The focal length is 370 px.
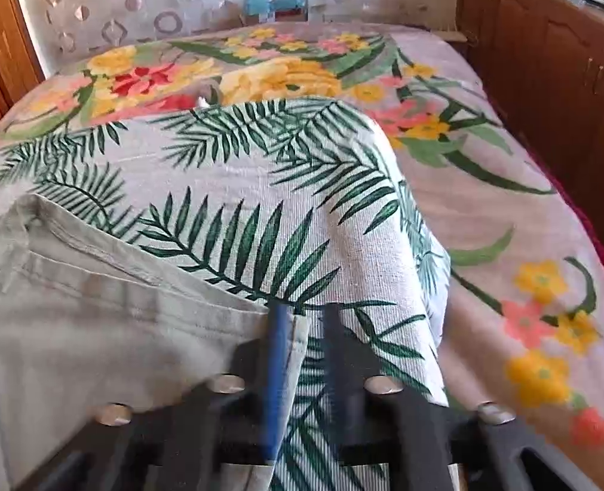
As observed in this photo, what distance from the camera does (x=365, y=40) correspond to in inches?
39.37

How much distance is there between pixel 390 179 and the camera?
0.233 meters

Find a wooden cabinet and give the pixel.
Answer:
(575, 112)

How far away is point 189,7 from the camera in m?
1.561

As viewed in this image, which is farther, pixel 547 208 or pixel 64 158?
pixel 547 208

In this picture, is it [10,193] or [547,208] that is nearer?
[10,193]

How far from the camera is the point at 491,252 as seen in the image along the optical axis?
1.625 feet

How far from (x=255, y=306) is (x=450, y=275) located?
370 mm

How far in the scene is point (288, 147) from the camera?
260mm

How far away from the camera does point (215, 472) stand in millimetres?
64

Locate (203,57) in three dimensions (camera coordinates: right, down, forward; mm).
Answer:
(-301, -566, 1003)

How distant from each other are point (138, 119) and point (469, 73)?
936mm

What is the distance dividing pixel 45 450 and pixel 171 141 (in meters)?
0.237

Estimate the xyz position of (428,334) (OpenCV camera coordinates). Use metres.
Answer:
(0.060, 0.043, 0.168)

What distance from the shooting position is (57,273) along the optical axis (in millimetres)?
199

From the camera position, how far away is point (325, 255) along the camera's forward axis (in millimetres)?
199

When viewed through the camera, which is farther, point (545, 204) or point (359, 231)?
point (545, 204)

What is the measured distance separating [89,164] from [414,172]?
0.510 meters
